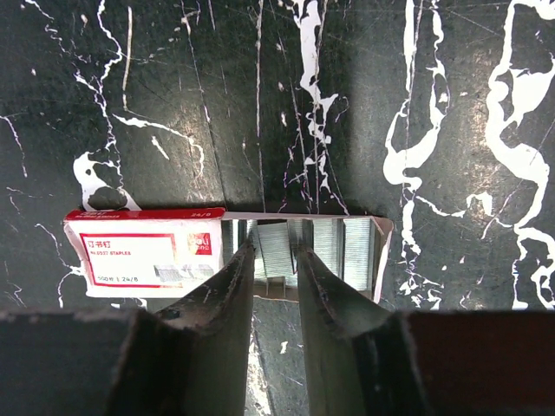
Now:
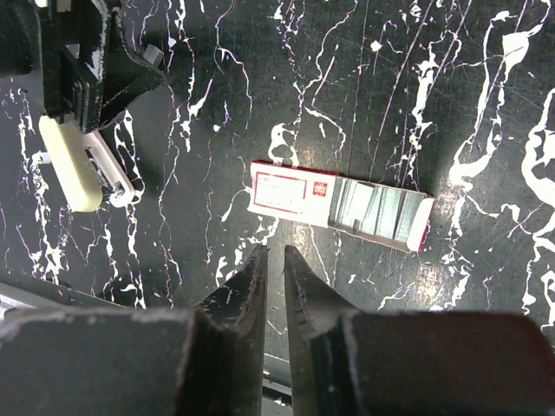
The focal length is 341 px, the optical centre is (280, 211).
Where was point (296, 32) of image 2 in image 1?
out of view
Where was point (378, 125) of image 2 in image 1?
[251, 118]
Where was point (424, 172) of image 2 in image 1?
[345, 178]
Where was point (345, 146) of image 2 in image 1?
[208, 165]
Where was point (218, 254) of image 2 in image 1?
hidden
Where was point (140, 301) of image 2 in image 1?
out of view
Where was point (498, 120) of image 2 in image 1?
[439, 69]
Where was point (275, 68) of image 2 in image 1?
[27, 53]
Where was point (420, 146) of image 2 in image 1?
[328, 139]
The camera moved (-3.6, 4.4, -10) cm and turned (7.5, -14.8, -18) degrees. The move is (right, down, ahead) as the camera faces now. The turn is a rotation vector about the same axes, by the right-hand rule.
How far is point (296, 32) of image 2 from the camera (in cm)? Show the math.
Same point in image 1: out of view, so can't triangulate
Depth by eye: about 24.4 cm
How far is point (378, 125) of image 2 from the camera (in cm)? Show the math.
Same point in image 1: (251, 118)
Lens distortion: small
Corrected for the turn = (251, 118) rotated by (-7.5, 14.8, 18) degrees = (361, 172)
Shift in y = 172 - 125 = 47 px
Pixels from centre = 172 - 211 = -39 px
Depth = (focal length * move down - pixels from centre * move ahead) / shift = (341 * 4.4 - (-39) * (-10)) / 47 = (1500.4 - 390) / 47 = 1110.4 / 47 = 23.6 cm
